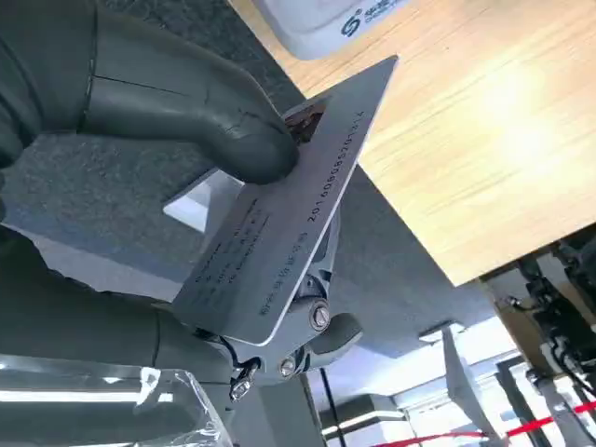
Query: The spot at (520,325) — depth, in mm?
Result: Maybe 2105 millimeters.
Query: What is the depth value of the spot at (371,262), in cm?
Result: That's 213.1 centimeters.
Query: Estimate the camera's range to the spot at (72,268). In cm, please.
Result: It's 148.0 centimeters away.
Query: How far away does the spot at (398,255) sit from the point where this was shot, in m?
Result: I'd estimate 2.149 meters.
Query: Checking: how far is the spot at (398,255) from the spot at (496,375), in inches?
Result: I'd say 152.5 inches.
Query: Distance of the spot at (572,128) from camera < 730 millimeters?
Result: yes
